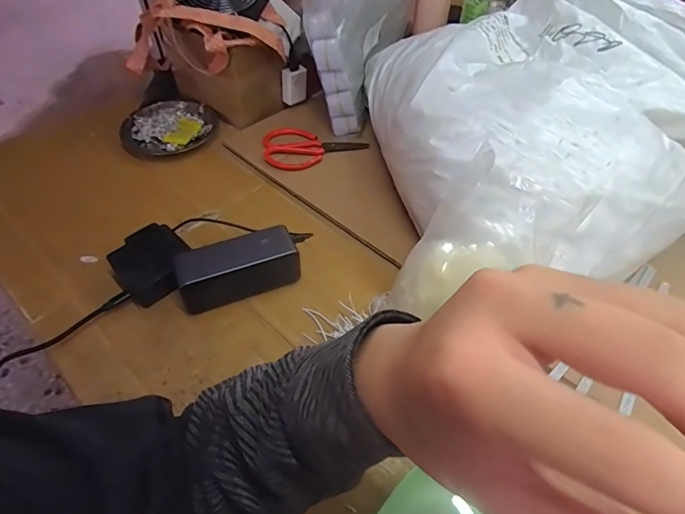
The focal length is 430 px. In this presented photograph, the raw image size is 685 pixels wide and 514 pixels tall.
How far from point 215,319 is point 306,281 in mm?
112

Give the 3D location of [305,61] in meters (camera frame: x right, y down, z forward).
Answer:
(-0.063, -0.334, 0.737)

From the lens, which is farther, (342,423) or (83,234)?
(83,234)

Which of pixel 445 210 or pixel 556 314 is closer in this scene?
pixel 556 314

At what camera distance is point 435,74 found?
51.3 cm

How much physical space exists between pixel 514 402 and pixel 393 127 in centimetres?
48.8

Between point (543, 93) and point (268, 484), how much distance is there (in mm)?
454

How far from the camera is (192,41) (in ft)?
2.051

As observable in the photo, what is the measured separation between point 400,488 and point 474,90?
0.413 m

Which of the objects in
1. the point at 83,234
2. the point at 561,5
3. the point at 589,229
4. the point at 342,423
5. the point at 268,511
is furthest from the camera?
the point at 83,234

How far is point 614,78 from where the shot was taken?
1.734 feet

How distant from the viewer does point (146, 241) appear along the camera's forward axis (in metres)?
0.498

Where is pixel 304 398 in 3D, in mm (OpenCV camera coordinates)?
(-18, 68, 208)

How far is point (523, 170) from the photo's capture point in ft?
1.404

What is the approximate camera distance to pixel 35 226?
82.7cm

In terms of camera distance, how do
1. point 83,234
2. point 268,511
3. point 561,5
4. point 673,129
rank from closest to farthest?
point 268,511, point 673,129, point 561,5, point 83,234

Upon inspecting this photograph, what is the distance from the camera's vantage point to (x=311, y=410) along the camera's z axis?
0.666ft

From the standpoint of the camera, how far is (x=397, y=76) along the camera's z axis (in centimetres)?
59.5

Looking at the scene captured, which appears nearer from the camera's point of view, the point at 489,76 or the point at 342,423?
the point at 342,423

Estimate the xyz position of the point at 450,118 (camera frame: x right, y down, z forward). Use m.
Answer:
(0.119, -0.153, 0.477)

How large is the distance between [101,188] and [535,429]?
864mm

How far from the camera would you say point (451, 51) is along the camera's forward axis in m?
0.531

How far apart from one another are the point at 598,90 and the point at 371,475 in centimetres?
44.2
